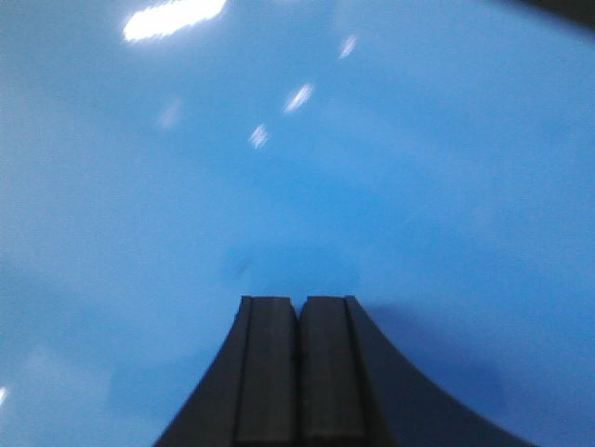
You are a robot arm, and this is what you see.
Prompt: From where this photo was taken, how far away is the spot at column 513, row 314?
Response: 155 millimeters

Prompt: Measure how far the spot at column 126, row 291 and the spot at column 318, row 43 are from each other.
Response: 113 millimeters

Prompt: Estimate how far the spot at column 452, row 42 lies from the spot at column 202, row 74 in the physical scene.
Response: 92 millimeters

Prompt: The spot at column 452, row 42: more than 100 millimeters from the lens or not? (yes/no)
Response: yes

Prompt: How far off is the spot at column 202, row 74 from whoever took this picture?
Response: 172 millimeters

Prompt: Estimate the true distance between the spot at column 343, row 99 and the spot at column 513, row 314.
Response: 94 millimeters

